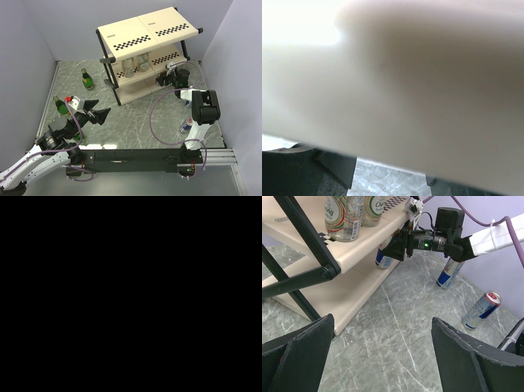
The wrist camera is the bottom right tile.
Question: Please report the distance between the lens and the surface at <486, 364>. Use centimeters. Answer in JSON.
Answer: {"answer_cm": 6.5}

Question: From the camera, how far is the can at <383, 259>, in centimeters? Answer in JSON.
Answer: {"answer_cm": 61.8}

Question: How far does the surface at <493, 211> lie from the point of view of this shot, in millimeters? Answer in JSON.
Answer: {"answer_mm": 691}

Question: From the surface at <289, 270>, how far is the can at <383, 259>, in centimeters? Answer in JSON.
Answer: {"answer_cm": 28.4}

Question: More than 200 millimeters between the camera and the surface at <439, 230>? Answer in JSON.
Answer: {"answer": true}

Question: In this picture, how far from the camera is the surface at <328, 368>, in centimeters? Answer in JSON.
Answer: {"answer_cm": 40.0}

